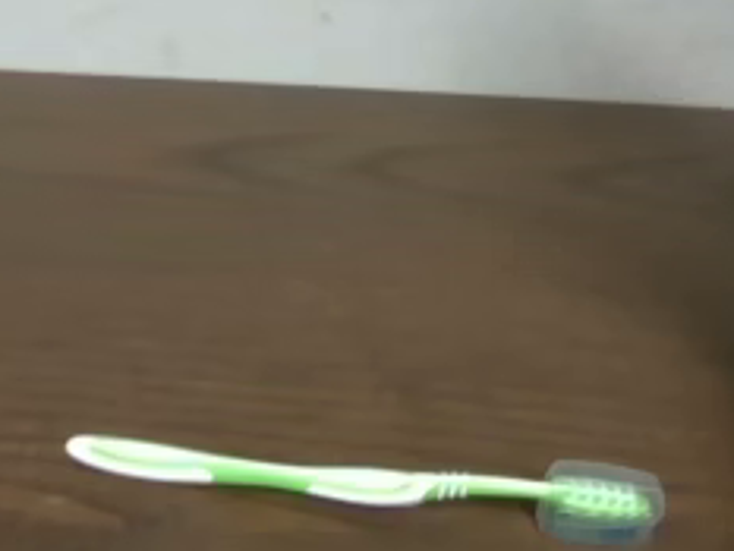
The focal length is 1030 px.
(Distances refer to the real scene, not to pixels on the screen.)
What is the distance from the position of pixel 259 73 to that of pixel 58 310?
0.25 m

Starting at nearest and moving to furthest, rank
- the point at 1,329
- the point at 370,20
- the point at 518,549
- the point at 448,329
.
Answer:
the point at 518,549, the point at 1,329, the point at 448,329, the point at 370,20

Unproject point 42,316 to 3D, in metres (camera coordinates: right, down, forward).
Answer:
(-0.130, 0.016, 0.405)

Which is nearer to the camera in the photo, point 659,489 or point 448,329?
point 659,489

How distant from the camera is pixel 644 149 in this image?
1.906 ft

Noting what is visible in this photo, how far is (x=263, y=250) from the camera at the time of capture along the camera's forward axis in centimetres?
45.9

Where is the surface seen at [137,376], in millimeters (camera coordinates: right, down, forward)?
(-86, 37, 381)

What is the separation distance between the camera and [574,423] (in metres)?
0.38

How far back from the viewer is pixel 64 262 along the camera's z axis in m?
0.44

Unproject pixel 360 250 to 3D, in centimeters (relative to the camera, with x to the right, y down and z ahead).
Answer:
(-0.3, -1.2, 46.6)

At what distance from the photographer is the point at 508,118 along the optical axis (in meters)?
0.60

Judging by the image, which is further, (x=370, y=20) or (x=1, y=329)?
(x=370, y=20)

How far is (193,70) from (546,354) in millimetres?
300

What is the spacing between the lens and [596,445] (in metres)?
0.37

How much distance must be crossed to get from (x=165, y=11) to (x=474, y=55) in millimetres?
183

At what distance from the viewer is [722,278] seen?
47.2 centimetres

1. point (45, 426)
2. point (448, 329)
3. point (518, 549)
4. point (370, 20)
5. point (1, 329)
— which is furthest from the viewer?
point (370, 20)

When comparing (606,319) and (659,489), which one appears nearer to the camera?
(659,489)

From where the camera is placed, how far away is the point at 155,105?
57.6cm

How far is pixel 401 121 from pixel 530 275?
0.522 feet

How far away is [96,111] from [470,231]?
0.735 ft

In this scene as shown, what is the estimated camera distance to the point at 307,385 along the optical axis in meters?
0.38

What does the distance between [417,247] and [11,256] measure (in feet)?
0.59
